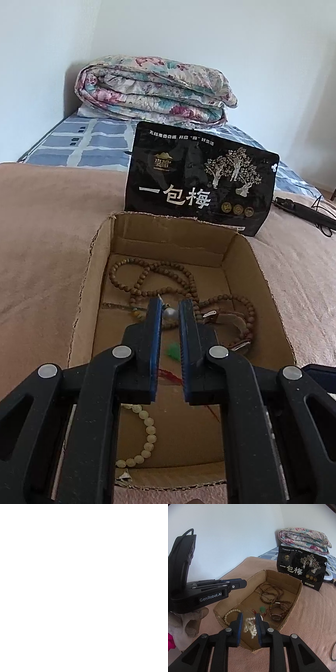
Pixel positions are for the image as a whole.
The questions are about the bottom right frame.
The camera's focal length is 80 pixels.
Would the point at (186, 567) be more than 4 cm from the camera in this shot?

yes

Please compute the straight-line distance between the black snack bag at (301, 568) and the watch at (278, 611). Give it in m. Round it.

0.22 m

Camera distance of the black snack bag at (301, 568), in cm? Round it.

30 cm

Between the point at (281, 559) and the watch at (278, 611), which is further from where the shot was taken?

the point at (281, 559)

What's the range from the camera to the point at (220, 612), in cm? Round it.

23 cm

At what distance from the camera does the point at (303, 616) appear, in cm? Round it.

21 cm

